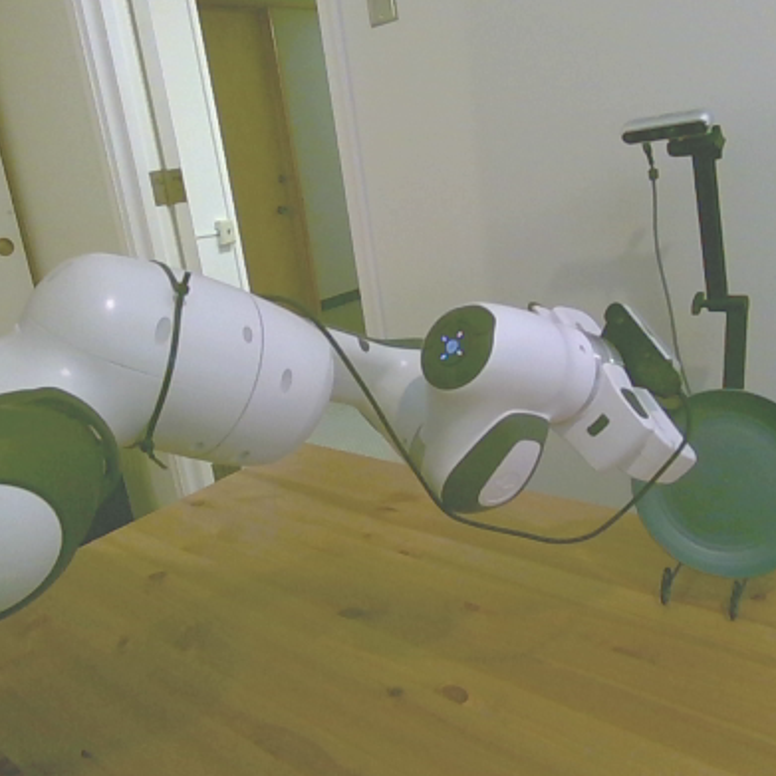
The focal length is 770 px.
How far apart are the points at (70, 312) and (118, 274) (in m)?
0.03
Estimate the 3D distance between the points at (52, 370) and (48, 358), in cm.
0.8
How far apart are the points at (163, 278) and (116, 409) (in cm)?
7.6
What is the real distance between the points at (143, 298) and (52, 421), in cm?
8.3
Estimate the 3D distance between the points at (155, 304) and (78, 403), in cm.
6.7
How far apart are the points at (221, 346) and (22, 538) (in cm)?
14.1
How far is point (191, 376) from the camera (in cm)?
41.6
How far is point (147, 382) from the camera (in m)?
0.40
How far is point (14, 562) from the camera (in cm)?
33.2
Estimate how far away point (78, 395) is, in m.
0.39
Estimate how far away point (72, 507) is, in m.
0.35
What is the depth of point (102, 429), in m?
0.38
